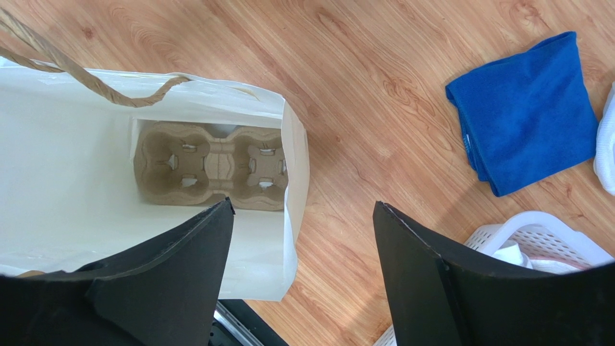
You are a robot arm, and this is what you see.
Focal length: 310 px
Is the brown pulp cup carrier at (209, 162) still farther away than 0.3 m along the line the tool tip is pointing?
No
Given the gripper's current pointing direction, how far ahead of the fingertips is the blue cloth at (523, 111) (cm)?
22.1 cm
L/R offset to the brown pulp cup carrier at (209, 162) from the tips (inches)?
5.0 in to the left
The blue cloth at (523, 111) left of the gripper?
No
